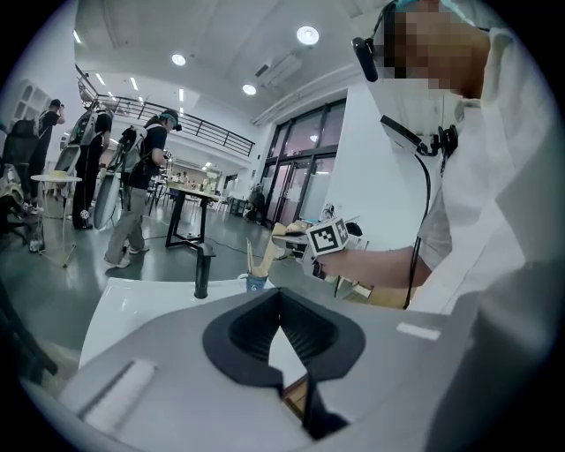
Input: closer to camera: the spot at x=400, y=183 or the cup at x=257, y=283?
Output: The cup at x=257, y=283 is nearer.
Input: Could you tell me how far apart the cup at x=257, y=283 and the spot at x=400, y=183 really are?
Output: Best guess: 2.56 m.
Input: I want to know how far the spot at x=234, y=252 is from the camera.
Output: Depth: 1.97 m.
